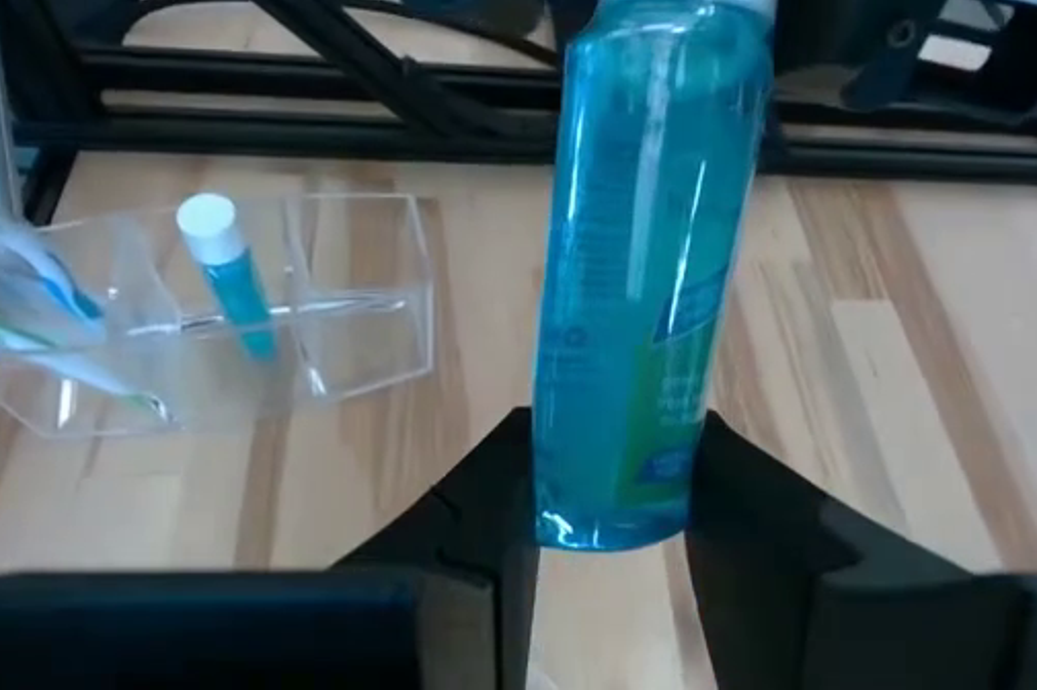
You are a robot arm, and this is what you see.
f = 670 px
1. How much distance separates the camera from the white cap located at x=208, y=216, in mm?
268 millimetres
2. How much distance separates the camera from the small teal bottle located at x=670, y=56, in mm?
71 millimetres
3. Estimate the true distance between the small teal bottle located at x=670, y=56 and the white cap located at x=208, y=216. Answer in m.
0.247 metres
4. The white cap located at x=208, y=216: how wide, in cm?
2.1 centimetres
